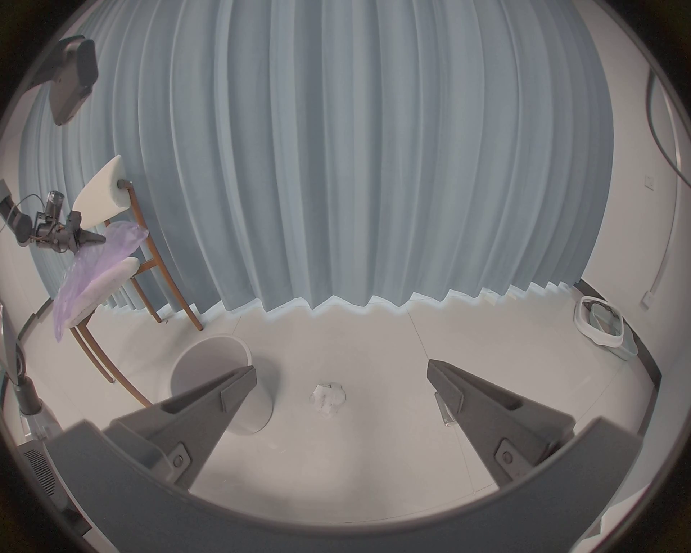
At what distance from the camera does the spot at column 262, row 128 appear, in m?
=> Approximately 0.470 m
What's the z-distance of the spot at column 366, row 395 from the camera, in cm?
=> Approximately 51.6 cm
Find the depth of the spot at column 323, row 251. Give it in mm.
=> Approximately 702 mm
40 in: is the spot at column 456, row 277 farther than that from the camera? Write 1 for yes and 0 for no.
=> 0
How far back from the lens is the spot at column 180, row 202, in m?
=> Approximately 0.559 m
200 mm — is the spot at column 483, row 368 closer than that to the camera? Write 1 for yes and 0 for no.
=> 0
